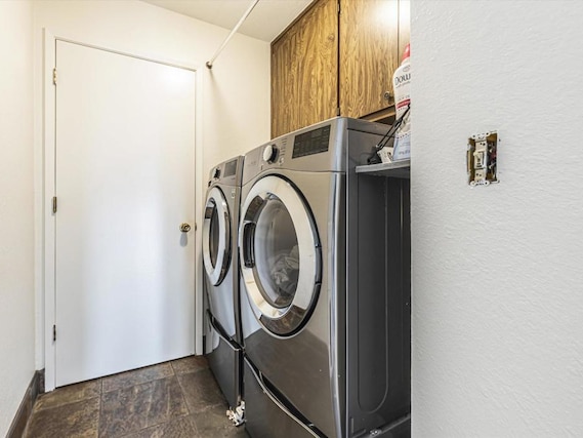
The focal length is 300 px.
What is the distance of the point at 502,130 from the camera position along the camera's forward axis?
0.50 metres

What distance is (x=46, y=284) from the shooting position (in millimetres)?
1652

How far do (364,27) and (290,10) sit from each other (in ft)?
2.40

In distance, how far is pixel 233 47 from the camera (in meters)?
2.26

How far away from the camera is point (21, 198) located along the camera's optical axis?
4.53 ft

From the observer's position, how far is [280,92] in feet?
7.55

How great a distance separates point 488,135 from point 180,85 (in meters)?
2.05

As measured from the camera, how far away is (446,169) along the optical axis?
1.93 feet

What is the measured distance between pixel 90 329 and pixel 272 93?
2.10 metres

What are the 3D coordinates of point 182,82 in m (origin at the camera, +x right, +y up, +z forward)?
(-0.76, 0.95, 2.05)

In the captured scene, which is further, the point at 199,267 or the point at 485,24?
the point at 199,267

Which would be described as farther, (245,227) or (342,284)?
(245,227)

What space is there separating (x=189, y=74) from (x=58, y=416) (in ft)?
7.09

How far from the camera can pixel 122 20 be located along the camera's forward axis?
185 cm

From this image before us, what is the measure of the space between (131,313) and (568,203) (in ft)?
7.01

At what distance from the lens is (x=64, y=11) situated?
66.4 inches

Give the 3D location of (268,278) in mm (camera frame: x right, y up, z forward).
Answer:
(-96, -247, 1233)

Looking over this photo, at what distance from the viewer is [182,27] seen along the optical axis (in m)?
2.05

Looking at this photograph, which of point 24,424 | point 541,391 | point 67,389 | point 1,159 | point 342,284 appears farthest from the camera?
point 67,389

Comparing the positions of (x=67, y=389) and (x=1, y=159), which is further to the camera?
(x=67, y=389)

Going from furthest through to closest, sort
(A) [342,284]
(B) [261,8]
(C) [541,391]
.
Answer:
(B) [261,8]
(A) [342,284]
(C) [541,391]

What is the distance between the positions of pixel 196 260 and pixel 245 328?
93 centimetres

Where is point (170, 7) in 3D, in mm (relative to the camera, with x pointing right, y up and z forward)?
(-816, 1418, 1967)
